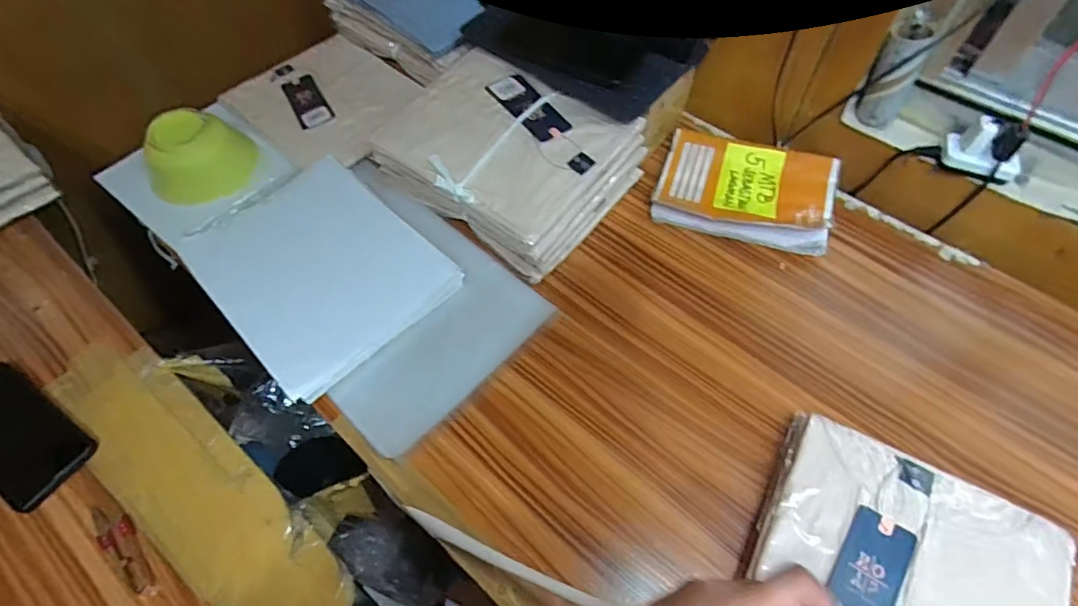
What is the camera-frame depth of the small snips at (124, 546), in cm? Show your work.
Opposite edges: (103, 510), (136, 594)
Physical size parallel to the image plane ≈ 8.0 cm
Size in pixels = √((136 − 103)² + (594 − 510)²) = 90 px
Focal length ≈ 540 px
Distance = focal length × physical size ÷ size in pixels = 540 × 8.0 ÷ 90 = 48.0 cm
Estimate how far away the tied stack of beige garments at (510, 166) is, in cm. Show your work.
Opposite edges: (427, 85), (605, 217)
Physical size parallel to the image plane ≈ 26.5 cm
Size in pixels = √((605 − 427)² + (217 − 85)²) = 222 px
Distance = focal length × physical size ÷ size in pixels = 540 × 26.5 ÷ 222 = 64.5 cm
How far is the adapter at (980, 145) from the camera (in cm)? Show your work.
Opposite edges: (940, 159), (1020, 159)
Physical size parallel to the image plane ≈ 8.3 cm
Size in pixels = 1020 − 940 = 80 px
Distance = focal length × physical size ÷ size in pixels = 540 × 8.3 ÷ 80 = 56.0 cm
